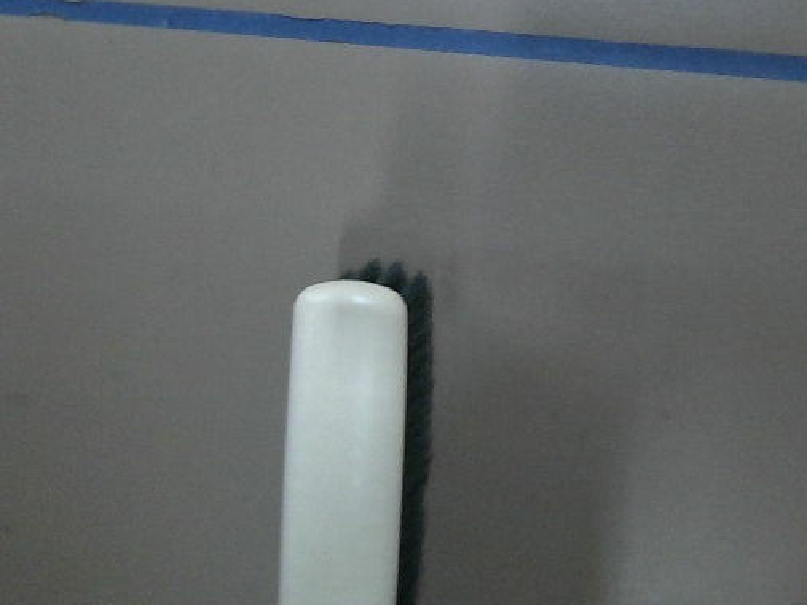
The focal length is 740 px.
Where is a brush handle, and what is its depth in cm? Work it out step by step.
Pixel: (348, 356)
Opposite edges: (285, 441), (402, 446)
Apparent size = √((402 - 285)² + (446 - 441)²) = 117 px
Actual size ≈ 3.9 cm
Distance from the camera = focal length · actual size / apparent size = 740 · 3.9 / 117 = 24.7 cm
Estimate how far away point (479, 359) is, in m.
0.29
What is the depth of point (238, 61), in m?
0.31
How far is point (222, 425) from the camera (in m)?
0.31
